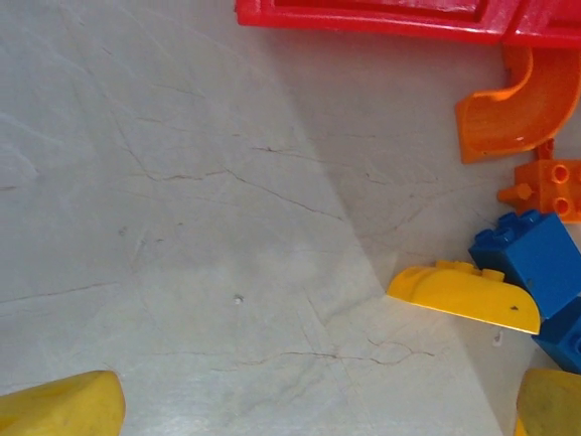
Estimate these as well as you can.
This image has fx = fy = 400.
Prompt: If the robot shifts sideways to the camera's right, does it go away from or toward the blue brick at column 531, row 247?
Response: Toward.

Prompt: If the hand sits mid-frame, which side of it, left or right, has less room to spare because of the yellow lego at column 450, row 287?
Response: Right.

